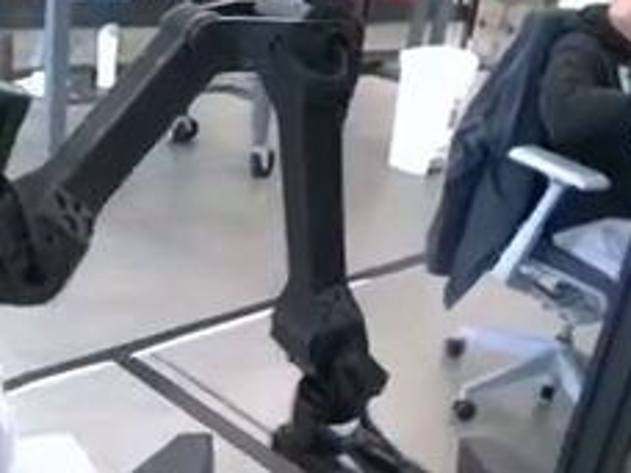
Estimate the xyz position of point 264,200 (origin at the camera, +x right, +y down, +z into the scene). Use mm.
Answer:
(-246, -162, 4238)

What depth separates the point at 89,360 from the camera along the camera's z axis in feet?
8.501

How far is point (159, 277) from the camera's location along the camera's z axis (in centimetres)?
322.9

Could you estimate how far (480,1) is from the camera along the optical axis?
546.9 cm

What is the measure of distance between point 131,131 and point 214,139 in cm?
455.3

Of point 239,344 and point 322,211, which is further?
point 239,344

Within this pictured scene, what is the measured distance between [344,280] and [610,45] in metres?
1.773

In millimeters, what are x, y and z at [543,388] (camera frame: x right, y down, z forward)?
(691, 466, 2750)

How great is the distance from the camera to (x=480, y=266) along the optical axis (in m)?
2.585

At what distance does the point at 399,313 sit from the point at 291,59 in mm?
2583

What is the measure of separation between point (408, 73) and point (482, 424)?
2.497 metres

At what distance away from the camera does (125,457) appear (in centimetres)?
216.4

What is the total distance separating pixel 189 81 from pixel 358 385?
11.88 inches

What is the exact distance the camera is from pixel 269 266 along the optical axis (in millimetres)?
3464

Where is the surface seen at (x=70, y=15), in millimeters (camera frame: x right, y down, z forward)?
(-1023, -915, 3782)

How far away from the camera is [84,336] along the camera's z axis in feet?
8.903

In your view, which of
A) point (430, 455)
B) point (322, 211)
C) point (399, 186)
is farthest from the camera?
point (399, 186)

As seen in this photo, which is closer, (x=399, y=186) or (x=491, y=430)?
(x=491, y=430)

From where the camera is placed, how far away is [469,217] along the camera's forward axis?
259.5 cm

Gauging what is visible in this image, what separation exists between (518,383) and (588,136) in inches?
35.43

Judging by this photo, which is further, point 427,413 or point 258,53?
point 427,413

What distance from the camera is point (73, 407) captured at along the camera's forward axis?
7.693 ft

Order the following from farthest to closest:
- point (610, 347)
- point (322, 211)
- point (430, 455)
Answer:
point (430, 455)
point (322, 211)
point (610, 347)
